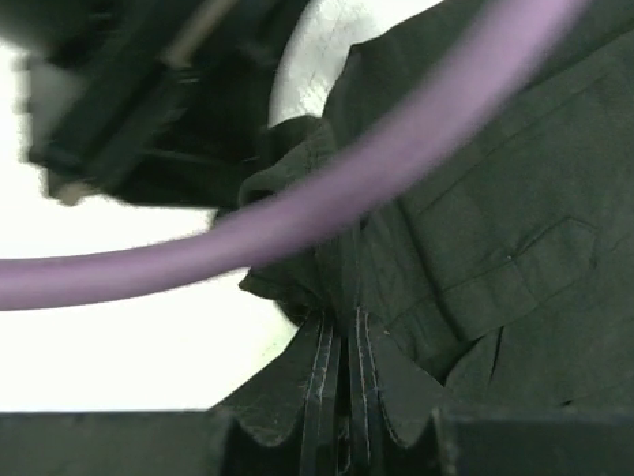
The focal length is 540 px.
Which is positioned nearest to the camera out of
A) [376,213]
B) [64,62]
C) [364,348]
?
[364,348]

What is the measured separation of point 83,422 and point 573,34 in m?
0.255

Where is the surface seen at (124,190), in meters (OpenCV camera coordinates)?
(-0.057, -0.014, 0.163)

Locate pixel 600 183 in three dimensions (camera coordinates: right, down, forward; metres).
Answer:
(0.126, -0.024, 0.231)

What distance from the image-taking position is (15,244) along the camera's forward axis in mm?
230

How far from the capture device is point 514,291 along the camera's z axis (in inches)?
8.97

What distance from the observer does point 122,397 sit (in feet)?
0.772

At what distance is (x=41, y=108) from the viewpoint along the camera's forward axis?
0.138 m

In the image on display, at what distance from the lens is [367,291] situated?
0.226 metres

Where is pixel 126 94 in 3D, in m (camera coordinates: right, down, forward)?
(-0.045, -0.034, 0.131)

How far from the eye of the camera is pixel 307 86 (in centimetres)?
23.5

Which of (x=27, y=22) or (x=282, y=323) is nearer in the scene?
(x=27, y=22)

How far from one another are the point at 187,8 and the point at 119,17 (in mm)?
16

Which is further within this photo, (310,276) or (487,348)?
(487,348)

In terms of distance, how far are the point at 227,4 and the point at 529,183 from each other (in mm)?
157

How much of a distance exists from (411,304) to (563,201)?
8.2 cm

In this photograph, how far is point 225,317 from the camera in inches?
9.32

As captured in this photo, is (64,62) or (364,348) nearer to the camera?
(364,348)

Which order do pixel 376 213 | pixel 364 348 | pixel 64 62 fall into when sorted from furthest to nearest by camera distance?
pixel 376 213
pixel 64 62
pixel 364 348

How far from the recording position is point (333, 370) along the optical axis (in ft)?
0.329

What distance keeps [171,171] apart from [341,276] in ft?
0.258

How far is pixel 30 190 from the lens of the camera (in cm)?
23.0

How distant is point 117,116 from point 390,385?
96 millimetres
